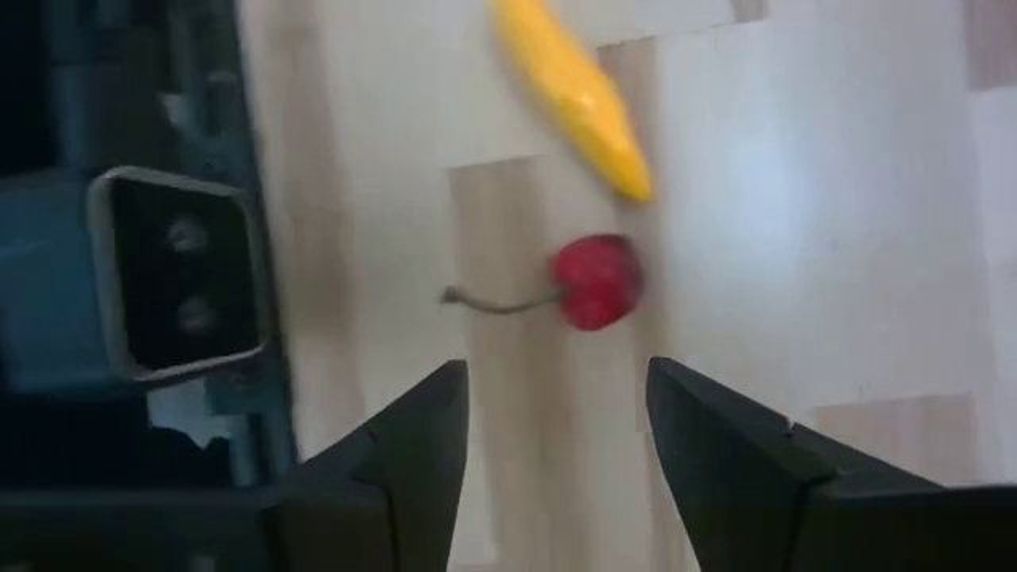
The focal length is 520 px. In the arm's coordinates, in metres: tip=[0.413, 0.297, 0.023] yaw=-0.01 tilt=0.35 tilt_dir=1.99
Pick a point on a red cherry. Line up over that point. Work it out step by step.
Red cherry: at (595, 267)
Where the gripper would land: (565, 353)
Error right in the image ≈ 0.007 m
Error up in the image ≈ 0.022 m
Image right, in the arm's axes = (cos(yaw), sin(yaw)) = (cos(-0.01), sin(-0.01)) = (1.000, -0.010)
Image up, in the arm's axes = (-sin(yaw), cos(yaw)) = (0.010, 1.000)
Move = error right × image right + error up × image up = 0.007 × (1.000, -0.010) + 0.022 × (0.010, 1.000) = (0.007, 0.022) m
Goal = tip + move = (0.413, 0.297) + (0.007, 0.022) = (0.420, 0.319) m
Length of the move = √(0.007² + 0.022²) = 0.023 m
Already lined up (within 0.02 m)? 0.023 ≥ 0.02, so no
